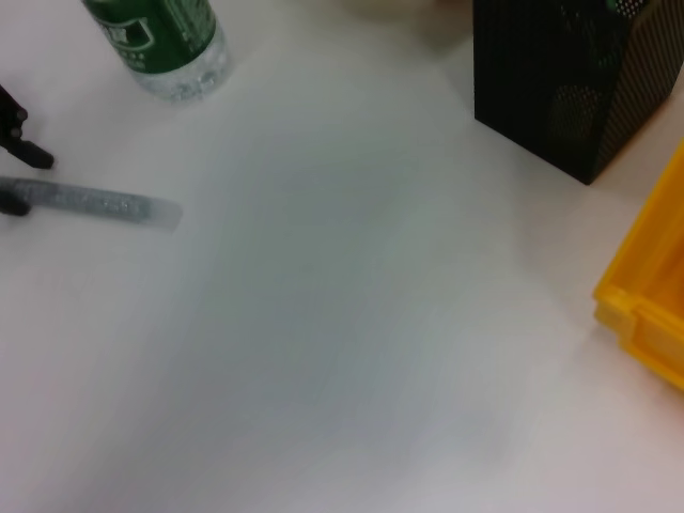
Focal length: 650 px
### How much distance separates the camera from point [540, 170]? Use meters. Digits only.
0.327

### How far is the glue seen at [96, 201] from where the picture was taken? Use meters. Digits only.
0.354

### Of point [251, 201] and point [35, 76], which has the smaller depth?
point [251, 201]

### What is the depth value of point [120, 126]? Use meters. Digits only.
0.389

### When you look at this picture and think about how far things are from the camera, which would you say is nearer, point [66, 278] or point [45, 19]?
point [66, 278]

